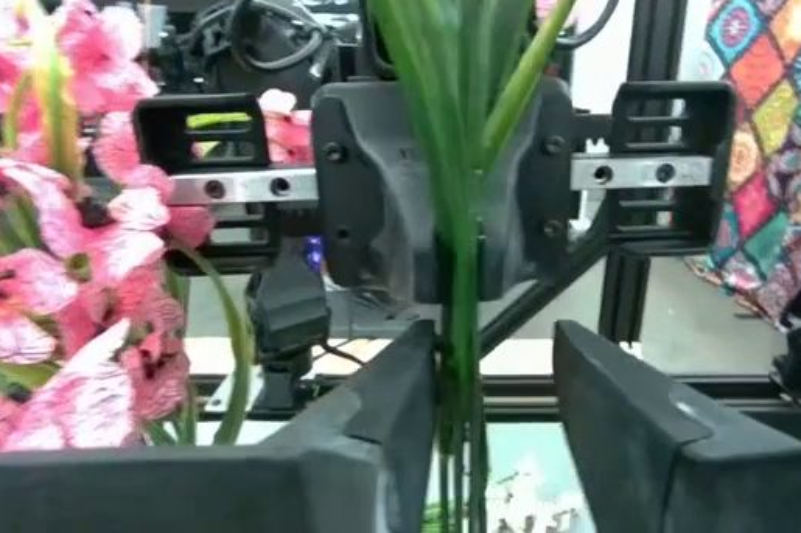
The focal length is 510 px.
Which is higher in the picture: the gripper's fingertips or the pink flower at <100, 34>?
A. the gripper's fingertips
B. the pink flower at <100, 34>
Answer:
B
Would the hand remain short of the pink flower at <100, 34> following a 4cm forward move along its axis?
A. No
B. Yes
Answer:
B
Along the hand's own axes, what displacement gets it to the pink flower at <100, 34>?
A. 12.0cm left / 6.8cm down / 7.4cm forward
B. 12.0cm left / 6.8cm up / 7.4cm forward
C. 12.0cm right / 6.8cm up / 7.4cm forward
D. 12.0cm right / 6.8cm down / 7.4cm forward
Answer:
B
